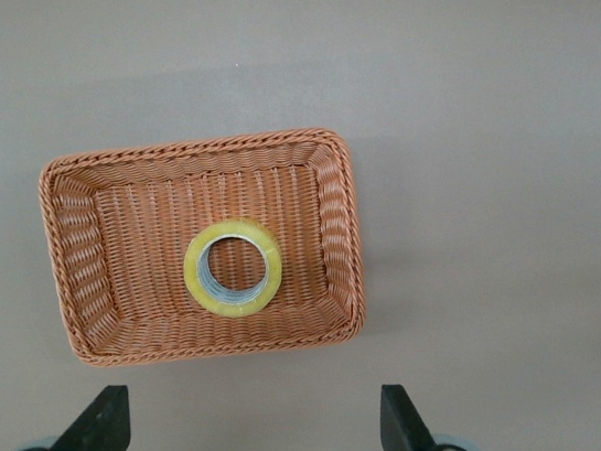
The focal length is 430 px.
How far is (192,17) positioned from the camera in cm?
49.5

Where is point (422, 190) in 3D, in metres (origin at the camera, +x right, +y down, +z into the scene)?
(0.150, -0.043, 0.533)

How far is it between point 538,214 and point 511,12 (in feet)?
0.80

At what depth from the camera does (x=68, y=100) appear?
19.66 inches

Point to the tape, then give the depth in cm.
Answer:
(192, 272), 47.5 cm

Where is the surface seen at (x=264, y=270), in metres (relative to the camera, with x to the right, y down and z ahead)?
(-0.046, 0.057, 0.534)

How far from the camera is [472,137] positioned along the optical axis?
52.8 cm

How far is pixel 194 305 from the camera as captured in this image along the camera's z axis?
53.7 cm

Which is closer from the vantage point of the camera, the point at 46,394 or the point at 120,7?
the point at 120,7

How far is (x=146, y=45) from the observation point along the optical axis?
49.6cm

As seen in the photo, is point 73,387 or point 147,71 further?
point 73,387

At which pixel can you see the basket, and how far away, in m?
[204,148], 0.460 m

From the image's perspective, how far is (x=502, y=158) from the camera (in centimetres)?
53.3

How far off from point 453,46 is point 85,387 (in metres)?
0.63

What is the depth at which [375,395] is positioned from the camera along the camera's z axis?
22.18 inches

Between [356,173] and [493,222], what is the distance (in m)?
0.18

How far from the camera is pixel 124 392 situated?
0.15m

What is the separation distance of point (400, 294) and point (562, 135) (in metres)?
0.28
